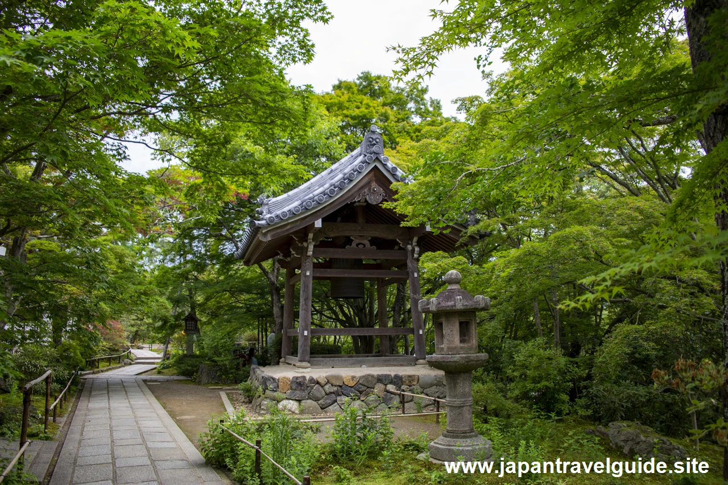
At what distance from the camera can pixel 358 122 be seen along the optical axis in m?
20.5

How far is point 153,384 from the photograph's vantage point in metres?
14.6

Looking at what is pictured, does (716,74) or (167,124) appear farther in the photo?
(167,124)

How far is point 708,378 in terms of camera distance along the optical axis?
8.77 feet

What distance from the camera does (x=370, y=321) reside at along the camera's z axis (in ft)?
50.3

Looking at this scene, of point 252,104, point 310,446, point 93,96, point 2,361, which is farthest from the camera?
point 252,104

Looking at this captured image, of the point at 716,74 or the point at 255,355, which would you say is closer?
the point at 716,74

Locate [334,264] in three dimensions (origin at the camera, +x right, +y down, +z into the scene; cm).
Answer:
(-70, 52, 1076)

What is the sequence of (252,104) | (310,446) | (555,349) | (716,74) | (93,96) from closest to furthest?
1. (716,74)
2. (93,96)
3. (310,446)
4. (252,104)
5. (555,349)

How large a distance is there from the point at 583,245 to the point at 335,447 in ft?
13.2

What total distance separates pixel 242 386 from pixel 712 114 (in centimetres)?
985

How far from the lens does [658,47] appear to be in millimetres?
3635

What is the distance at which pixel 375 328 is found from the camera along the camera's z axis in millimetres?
9492

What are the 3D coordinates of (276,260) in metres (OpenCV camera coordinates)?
(-2.72, 0.56, 14.15)

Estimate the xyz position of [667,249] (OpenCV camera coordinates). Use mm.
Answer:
(1459, 33, 2195)

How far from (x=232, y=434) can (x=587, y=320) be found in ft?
27.1

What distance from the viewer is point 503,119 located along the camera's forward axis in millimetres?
5109

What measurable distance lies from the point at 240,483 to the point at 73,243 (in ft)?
15.4

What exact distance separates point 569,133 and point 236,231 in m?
13.7

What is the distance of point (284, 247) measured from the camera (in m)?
11.2

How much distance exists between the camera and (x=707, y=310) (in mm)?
5785

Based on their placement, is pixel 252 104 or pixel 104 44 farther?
pixel 252 104

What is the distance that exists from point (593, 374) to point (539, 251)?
309 centimetres
